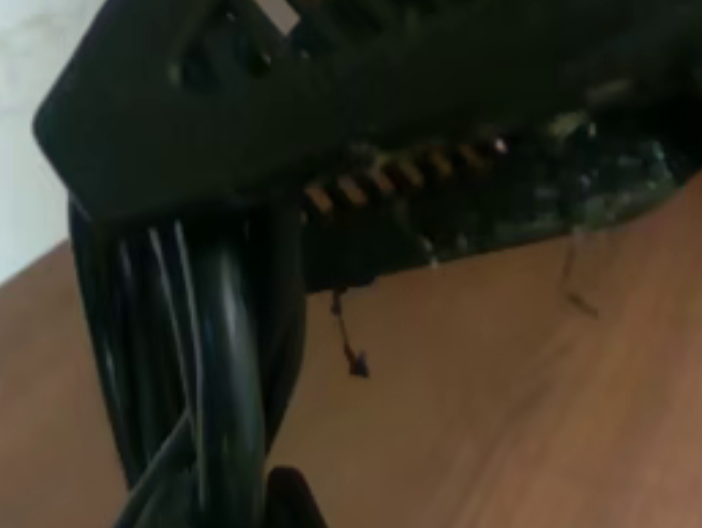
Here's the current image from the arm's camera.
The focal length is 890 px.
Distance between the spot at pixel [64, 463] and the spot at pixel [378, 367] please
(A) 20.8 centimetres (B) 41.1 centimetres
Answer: (A)
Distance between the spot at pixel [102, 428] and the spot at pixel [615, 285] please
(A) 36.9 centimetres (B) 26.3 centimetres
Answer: (A)
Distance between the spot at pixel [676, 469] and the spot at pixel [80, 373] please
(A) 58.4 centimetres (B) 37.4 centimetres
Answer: (B)
